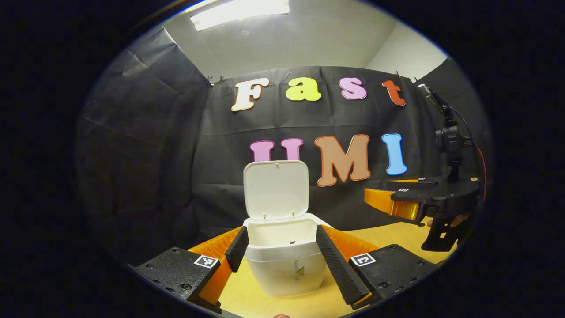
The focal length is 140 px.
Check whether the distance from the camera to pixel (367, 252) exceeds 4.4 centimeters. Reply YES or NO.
YES
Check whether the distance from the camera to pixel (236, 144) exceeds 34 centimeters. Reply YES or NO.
YES
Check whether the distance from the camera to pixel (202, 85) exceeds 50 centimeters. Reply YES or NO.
YES
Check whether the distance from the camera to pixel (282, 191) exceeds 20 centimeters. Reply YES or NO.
YES
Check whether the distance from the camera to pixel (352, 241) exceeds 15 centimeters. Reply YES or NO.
NO
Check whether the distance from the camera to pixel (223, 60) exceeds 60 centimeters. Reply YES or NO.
YES
